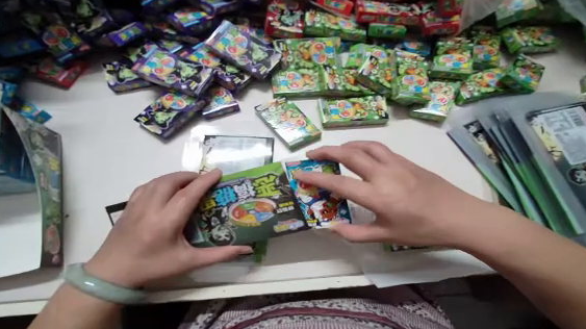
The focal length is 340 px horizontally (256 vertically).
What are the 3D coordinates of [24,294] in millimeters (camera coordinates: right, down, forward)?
(-262, 170, 325)

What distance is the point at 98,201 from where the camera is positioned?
0.385 meters

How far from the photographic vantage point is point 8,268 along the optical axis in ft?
1.141

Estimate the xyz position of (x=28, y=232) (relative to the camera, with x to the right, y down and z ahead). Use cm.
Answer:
(-28.6, 9.9, 36.9)

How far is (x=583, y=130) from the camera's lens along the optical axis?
1.205ft

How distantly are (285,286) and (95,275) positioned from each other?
16.9cm

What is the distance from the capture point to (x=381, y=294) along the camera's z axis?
1.316 ft

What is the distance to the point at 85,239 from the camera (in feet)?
1.203

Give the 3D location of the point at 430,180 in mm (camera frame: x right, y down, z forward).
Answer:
(104, 17, 248)

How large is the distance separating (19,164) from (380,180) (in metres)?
0.347

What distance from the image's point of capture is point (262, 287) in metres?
0.330

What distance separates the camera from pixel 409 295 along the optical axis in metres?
0.396

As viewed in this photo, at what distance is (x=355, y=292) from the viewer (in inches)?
15.81

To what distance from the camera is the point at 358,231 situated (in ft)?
0.852

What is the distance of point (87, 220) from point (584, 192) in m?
0.541

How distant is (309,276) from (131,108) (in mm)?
339
